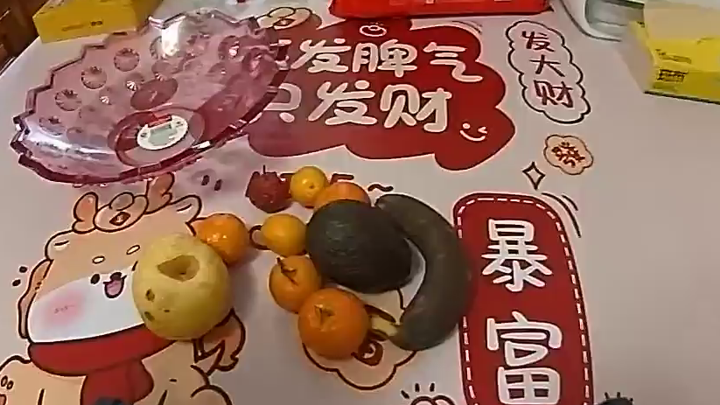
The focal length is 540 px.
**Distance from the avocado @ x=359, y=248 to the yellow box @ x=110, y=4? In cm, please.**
56.7cm

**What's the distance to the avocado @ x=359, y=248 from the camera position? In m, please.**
0.345m

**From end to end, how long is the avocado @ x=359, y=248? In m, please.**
0.077m

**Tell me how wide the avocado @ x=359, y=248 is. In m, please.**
0.055m

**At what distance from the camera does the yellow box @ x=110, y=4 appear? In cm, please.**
63.5cm

